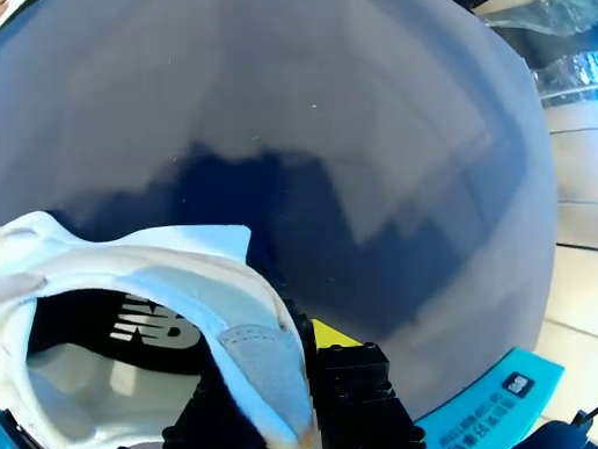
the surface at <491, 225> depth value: 23.1 centimetres.
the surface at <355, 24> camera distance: 17.3 centimetres.
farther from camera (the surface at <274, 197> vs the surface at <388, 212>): The surface at <388, 212>.
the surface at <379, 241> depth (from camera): 18.4 centimetres.
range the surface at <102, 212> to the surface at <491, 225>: 38.5 centimetres.
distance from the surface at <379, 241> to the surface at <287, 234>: 7.3 centimetres.
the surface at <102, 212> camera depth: 12.9 centimetres.
